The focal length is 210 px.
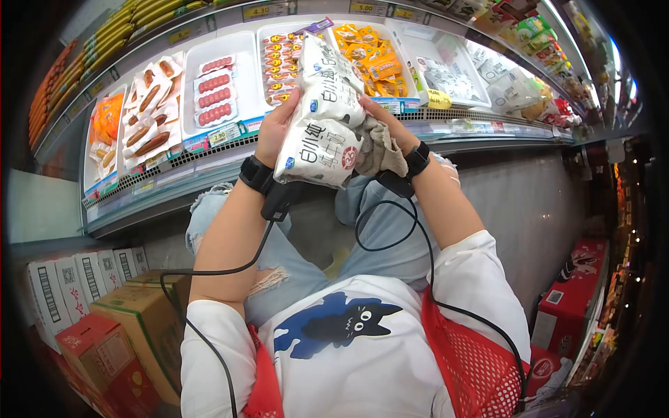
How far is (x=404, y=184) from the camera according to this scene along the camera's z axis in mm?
340

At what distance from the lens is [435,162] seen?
320 millimetres

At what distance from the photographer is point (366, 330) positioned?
9.82 inches

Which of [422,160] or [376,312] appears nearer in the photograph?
[376,312]

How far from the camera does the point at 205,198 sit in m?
0.34

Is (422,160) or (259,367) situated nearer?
(259,367)

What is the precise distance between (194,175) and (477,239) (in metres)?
0.64

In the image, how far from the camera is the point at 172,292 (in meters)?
0.51

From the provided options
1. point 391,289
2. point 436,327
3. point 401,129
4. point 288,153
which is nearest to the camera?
point 288,153

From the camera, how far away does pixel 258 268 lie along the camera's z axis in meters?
0.35

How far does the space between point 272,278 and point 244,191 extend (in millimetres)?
187

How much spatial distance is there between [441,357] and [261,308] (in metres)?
0.33

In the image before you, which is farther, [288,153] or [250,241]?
[250,241]

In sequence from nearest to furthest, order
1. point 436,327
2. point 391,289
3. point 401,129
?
point 436,327 < point 401,129 < point 391,289

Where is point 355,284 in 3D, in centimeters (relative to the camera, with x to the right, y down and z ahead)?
(3.9, 13.2, 37.8)

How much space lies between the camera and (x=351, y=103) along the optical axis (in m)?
0.25

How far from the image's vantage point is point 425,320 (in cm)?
27.4

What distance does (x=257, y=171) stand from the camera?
259mm

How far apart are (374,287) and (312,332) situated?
15.3 centimetres

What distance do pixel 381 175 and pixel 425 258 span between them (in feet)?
0.73

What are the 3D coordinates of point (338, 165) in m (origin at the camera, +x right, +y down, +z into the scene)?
(0.004, -0.060, 0.264)

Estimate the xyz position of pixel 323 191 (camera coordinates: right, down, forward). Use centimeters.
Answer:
(-5.2, -10.4, 101.0)

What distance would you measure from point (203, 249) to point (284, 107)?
233mm
